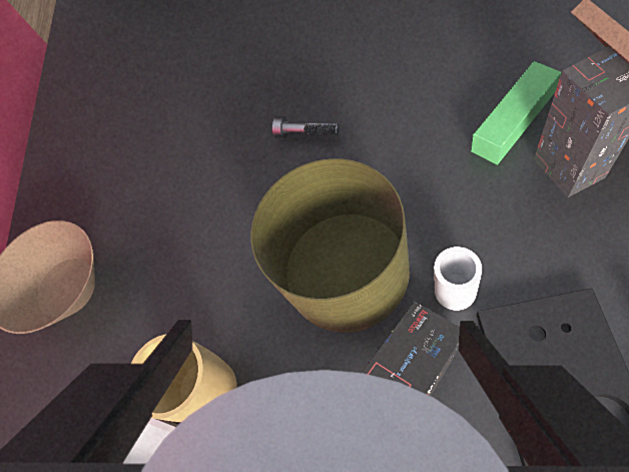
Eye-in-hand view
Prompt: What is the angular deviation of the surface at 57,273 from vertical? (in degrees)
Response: 90 deg

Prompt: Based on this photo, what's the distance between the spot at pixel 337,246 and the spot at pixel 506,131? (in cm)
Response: 18.0cm

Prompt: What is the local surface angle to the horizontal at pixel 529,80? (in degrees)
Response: 0 deg

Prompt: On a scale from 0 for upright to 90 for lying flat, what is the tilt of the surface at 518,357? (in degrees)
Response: 90 deg

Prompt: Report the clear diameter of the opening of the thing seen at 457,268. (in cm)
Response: 2.6cm

